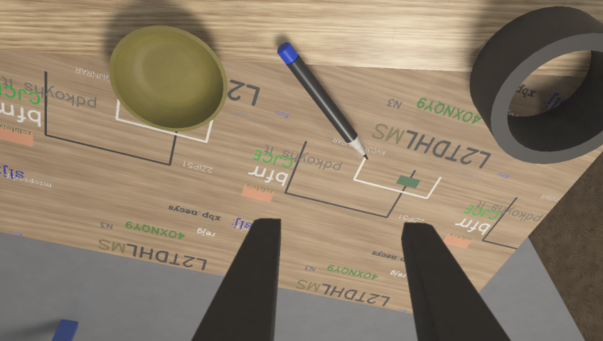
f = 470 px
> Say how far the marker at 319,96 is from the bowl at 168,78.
4.4 inches
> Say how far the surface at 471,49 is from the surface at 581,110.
3.7 inches
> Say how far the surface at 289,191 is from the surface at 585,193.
18.8 inches
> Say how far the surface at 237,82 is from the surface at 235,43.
1.2 inches
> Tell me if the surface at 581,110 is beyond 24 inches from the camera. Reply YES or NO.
NO
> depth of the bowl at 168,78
13.5 inches
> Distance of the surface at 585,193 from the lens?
26.1 inches
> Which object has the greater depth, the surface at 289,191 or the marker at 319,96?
the surface at 289,191
